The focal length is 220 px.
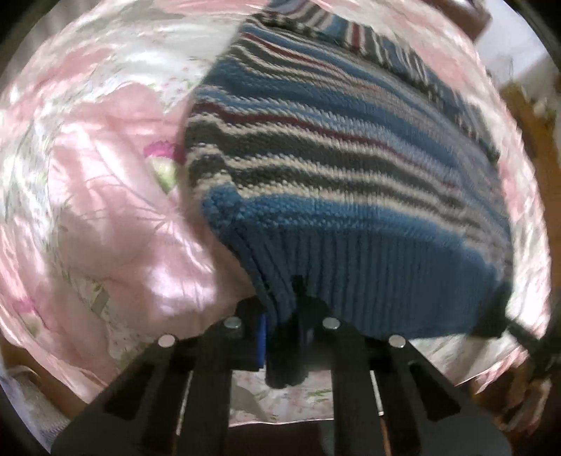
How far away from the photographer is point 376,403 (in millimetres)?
40

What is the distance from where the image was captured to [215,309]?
113 millimetres

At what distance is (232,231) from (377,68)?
0.983 ft

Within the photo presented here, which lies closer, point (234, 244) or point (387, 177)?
point (234, 244)

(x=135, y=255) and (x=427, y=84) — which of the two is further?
(x=427, y=84)

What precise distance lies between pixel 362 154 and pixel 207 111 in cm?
11.4

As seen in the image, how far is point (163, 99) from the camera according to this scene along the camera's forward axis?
0.399 feet

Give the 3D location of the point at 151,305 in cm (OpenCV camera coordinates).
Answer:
(-7.4, 4.2, 10.2)

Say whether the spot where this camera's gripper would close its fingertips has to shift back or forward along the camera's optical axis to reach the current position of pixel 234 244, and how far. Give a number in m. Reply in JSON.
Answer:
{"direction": "back", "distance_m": 0.029}

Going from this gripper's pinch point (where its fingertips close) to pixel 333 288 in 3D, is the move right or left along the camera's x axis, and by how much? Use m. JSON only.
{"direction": "right", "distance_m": 0.032}

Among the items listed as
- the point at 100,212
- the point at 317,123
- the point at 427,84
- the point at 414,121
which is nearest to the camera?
the point at 100,212

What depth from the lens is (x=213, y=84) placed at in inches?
4.75

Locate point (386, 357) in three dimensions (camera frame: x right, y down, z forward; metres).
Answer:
(0.038, 0.045, 0.061)

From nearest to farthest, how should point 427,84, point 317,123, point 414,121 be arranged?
1. point 317,123
2. point 414,121
3. point 427,84

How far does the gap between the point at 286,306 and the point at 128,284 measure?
3.59 inches

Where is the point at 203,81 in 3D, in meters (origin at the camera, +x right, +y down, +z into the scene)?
(-0.056, -0.108, 0.120)

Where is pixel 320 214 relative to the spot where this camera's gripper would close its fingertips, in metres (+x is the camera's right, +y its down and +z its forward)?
(0.024, -0.045, 0.001)

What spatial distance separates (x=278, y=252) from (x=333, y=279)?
1.61 inches

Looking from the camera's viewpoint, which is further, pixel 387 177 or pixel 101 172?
pixel 387 177

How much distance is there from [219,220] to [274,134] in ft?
0.231

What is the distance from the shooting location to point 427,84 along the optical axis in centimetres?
24.0

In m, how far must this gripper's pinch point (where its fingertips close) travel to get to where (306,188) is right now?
0.063

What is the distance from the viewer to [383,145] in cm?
15.6

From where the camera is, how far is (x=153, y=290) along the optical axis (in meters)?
0.103

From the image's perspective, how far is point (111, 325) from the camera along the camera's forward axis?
9.1 cm

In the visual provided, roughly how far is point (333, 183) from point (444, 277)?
0.142 meters

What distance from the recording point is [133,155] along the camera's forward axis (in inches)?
4.26
